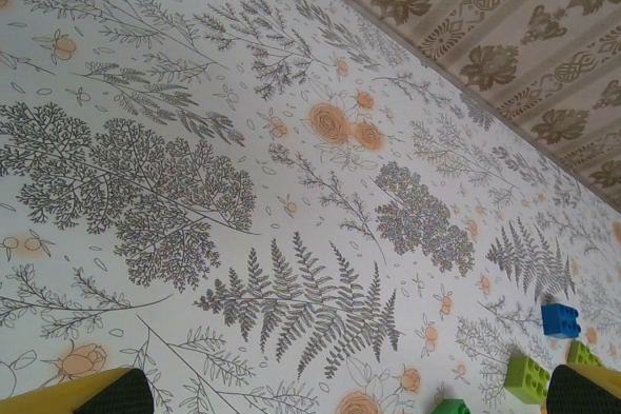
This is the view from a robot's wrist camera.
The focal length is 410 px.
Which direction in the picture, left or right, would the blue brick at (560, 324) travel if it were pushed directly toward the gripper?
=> left
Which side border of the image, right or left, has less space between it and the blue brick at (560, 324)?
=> right
